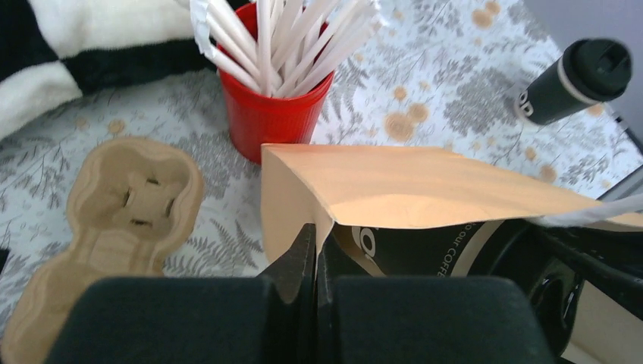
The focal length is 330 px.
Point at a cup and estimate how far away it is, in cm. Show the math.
Position in the image: (585, 79)
Edges: (562, 55), (582, 109)
Size in pixels = sqrt((582 - 562)^2 + (109 - 55)^2) = 58 px
Real size ≈ 7.6 cm
Distance from the camera = focal length * real size / size in pixels = 330 * 7.6 / 58 = 43.2 cm
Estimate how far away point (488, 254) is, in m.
0.150
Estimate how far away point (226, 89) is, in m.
0.287
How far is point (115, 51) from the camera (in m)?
0.297
